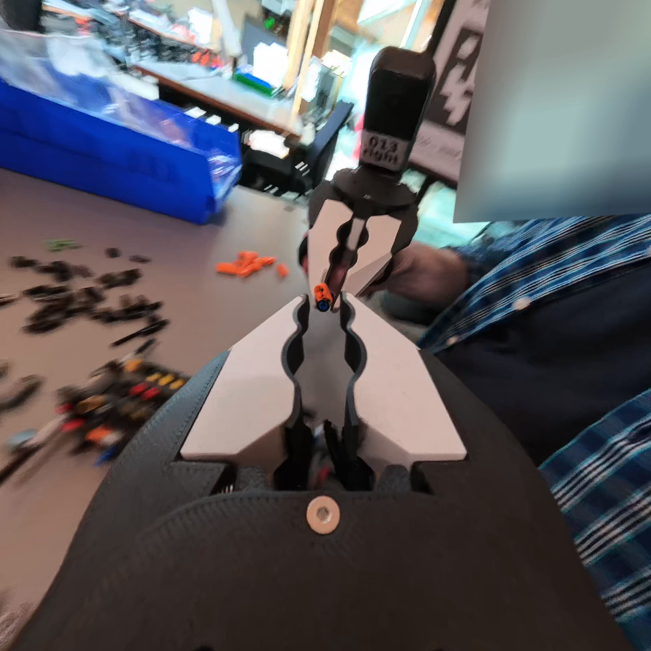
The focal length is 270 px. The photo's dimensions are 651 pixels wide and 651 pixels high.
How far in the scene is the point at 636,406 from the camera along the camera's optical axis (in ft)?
0.473

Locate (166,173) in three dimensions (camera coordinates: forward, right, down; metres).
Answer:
(0.359, -0.209, -0.200)

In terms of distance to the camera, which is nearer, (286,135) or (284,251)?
(284,251)

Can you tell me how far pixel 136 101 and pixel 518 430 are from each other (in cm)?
68.4

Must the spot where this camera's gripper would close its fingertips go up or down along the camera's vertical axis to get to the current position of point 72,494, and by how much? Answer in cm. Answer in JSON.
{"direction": "down", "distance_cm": 11.1}

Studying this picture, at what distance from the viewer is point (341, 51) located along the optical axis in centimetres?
477.3

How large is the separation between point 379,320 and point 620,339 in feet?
0.651

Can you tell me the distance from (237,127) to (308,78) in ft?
7.034

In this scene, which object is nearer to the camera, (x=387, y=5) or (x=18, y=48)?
(x=18, y=48)

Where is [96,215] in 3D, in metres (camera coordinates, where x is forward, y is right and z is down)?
(0.346, -0.290, -0.139)

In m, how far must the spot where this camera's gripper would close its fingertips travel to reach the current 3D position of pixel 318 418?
0.135

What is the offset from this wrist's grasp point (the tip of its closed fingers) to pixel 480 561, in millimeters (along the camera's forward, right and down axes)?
(-108, 25, 53)

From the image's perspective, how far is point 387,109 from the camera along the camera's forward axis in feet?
0.663

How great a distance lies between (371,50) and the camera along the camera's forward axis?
4.603 metres

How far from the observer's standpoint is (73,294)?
0.242 metres

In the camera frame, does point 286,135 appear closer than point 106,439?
No

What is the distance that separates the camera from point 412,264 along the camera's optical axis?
33.6cm

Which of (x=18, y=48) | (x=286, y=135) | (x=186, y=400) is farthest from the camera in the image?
(x=286, y=135)

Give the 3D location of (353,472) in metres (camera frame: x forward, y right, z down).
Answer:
(0.200, 0.021, 0.108)

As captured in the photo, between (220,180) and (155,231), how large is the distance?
15.3 cm

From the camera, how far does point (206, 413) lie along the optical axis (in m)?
0.072

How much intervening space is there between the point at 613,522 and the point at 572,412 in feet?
0.220

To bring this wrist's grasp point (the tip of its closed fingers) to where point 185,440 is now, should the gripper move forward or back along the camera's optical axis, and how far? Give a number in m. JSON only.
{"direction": "back", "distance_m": 0.086}

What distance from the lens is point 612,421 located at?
0.493ft

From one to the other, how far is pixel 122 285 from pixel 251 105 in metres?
1.766

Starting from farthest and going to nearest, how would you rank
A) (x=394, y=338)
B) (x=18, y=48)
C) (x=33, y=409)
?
(x=18, y=48)
(x=33, y=409)
(x=394, y=338)

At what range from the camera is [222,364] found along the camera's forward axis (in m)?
0.089
